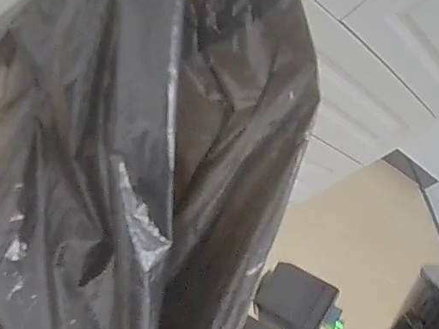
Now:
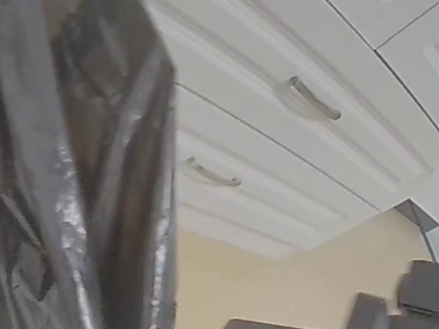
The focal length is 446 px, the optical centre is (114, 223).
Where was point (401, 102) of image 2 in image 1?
[370, 65]
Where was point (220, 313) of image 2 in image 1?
hidden
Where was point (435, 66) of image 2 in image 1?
[399, 32]
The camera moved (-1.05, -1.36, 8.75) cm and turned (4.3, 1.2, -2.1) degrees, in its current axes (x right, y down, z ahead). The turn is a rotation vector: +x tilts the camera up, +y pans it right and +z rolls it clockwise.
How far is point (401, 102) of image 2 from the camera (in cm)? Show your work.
In image 1: (370, 65)
Lens distortion: too large to triangulate
Depth ≈ 54.5 cm
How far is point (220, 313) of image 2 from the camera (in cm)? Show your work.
In image 1: hidden, so can't triangulate
Depth ≈ 78.2 cm
